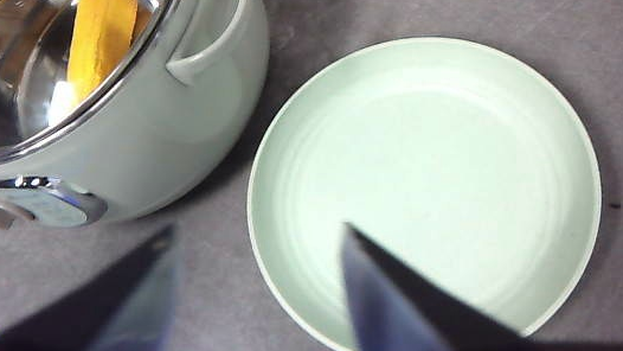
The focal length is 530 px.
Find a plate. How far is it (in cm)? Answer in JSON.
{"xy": [436, 144], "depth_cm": 33.9}
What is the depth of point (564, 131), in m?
0.297
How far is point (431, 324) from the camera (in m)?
0.085
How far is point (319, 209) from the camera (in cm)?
35.5
